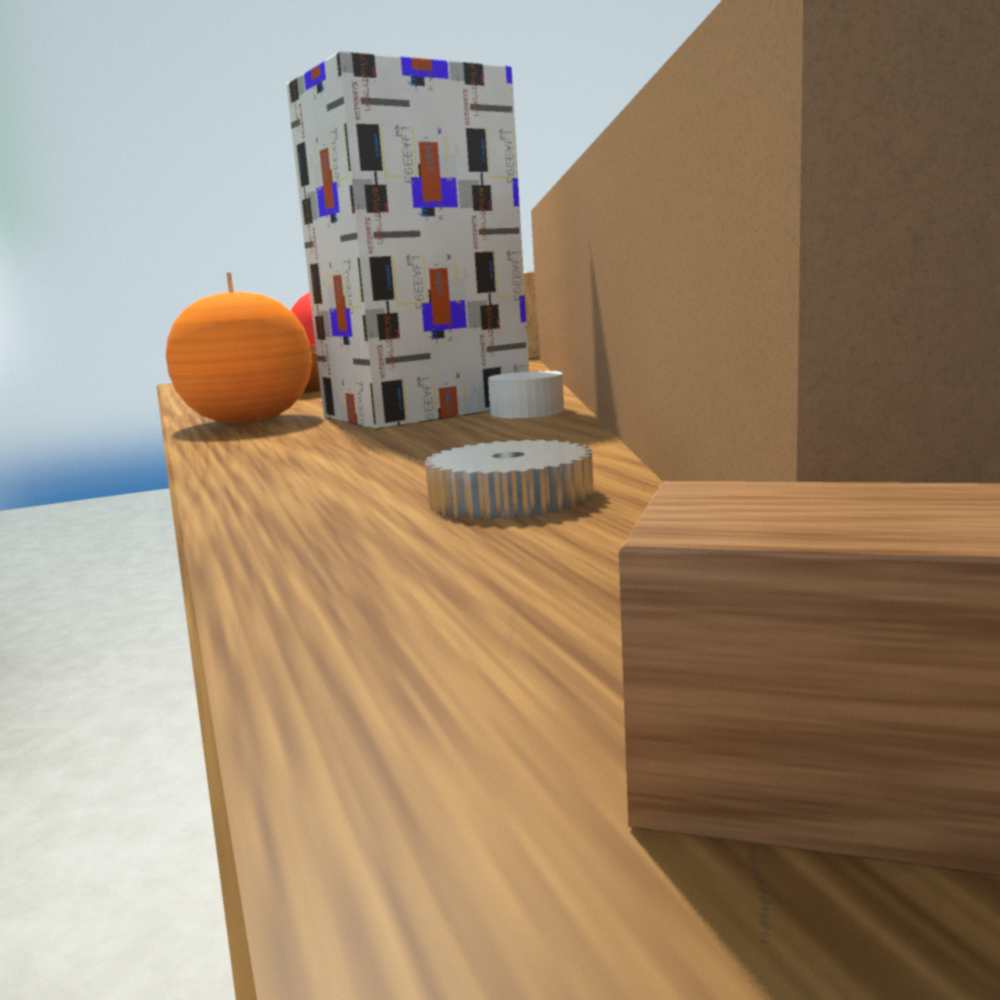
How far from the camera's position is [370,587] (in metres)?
0.202

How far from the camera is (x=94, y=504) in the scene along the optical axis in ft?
14.426

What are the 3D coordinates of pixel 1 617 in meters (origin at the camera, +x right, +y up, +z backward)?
(-1.587, -0.374, -2.840)

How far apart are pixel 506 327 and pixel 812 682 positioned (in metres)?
0.384

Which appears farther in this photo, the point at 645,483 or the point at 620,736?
the point at 645,483

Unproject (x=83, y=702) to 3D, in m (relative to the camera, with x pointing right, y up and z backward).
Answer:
(-1.020, -0.496, -2.185)

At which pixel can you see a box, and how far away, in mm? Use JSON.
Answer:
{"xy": [410, 234], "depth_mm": 424}

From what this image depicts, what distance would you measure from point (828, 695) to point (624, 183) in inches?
10.00

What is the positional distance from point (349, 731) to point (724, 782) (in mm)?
60

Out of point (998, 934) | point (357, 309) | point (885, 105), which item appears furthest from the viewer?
point (357, 309)

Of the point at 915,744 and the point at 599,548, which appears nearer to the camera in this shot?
the point at 915,744

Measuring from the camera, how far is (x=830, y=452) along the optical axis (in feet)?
0.539

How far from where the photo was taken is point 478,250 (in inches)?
17.57

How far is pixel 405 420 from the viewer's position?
43.9 cm

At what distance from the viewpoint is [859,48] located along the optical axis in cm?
14.8

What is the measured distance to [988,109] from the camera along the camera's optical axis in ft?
0.496

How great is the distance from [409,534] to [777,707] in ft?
0.513

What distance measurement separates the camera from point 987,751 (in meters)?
0.092
